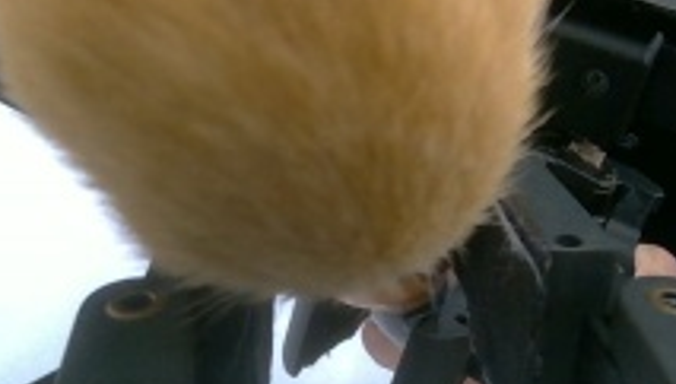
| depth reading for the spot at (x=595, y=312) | 7.7 centimeters |
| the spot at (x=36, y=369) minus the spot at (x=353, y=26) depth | 23.6 centimeters |
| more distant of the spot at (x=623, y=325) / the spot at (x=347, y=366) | the spot at (x=347, y=366) |
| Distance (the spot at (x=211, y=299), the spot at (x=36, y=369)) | 25.2 centimeters |
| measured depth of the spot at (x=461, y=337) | 11.9 centimeters |
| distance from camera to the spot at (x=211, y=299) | 7.5 centimeters |
